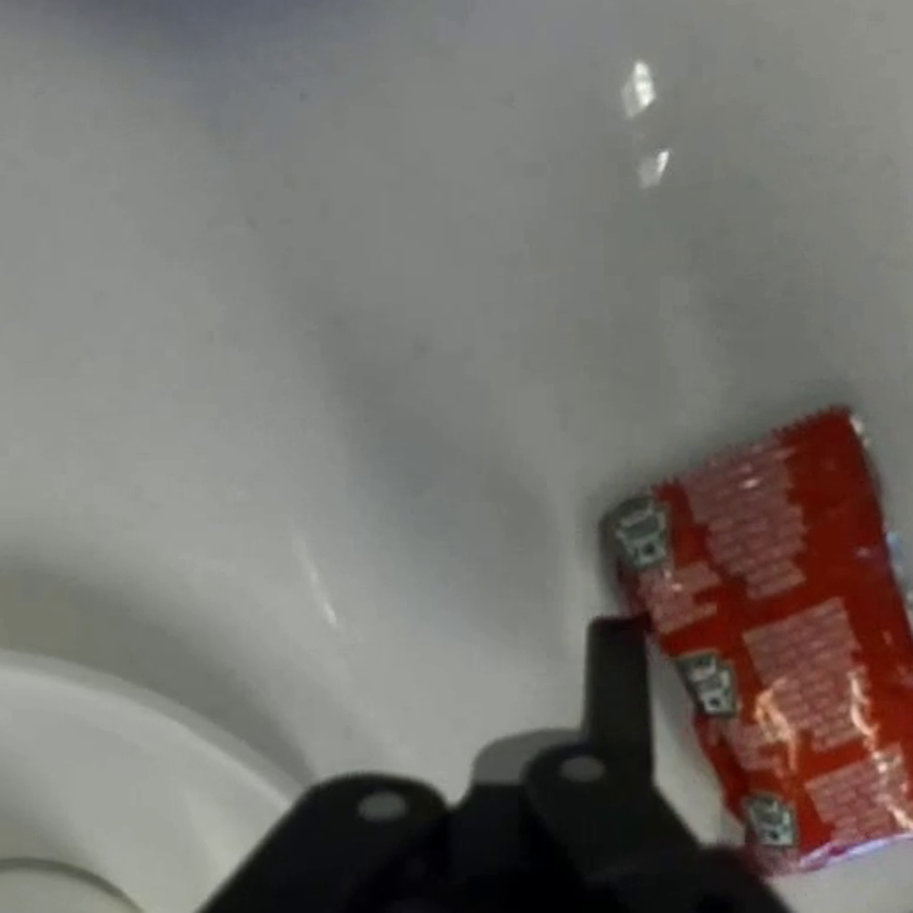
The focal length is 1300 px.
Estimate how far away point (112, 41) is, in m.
0.154
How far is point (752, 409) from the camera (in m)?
0.167
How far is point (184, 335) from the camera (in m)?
0.168
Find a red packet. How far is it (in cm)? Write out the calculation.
Position in the image: (807, 641)
Endpoints: (686, 689), (909, 612)
Span in pixels = sqrt((909 - 686)^2 + (689 - 612)^2) = 236 px
Physical span ≈ 3.1 cm
Distance = focal length * physical span / span in pixels = 1300 * 3.1 / 236 = 17.1 cm
